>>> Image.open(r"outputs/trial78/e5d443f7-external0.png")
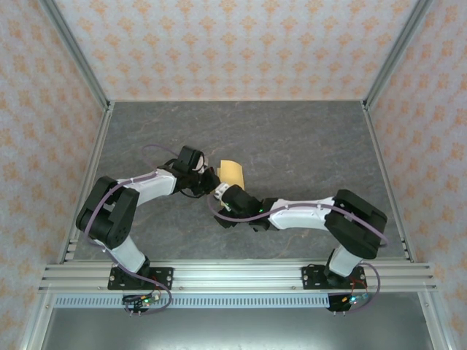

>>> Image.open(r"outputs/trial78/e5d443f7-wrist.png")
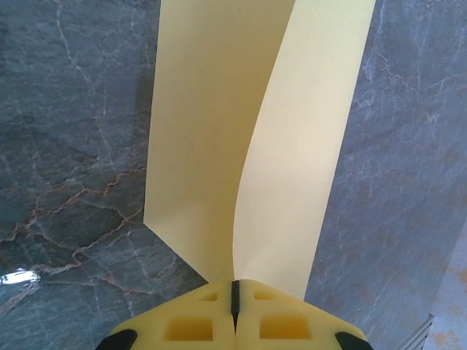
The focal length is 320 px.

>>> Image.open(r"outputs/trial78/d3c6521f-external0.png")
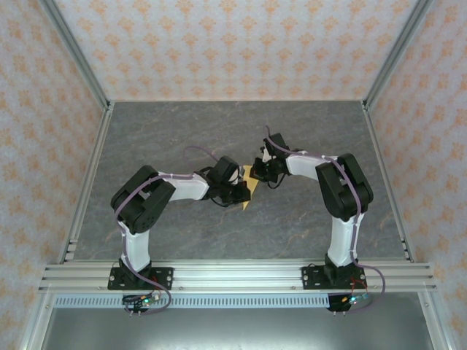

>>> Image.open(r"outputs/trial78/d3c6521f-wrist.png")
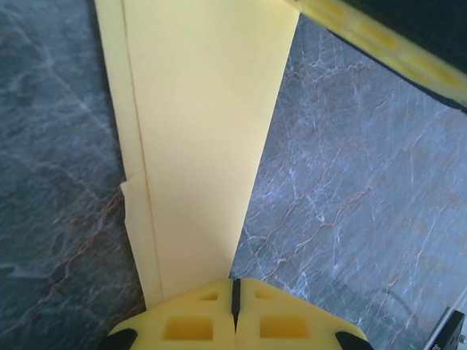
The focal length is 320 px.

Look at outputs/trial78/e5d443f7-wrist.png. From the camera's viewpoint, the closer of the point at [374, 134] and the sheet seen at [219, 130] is the sheet seen at [219, 130].
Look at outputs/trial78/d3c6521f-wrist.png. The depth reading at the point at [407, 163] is 16.9 cm.
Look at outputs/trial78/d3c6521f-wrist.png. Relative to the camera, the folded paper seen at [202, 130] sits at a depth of 7.4 cm.
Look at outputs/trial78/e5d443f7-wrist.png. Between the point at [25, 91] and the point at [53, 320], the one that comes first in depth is the point at [25, 91].
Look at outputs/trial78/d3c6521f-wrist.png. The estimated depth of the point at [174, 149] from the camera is 7.0 cm.
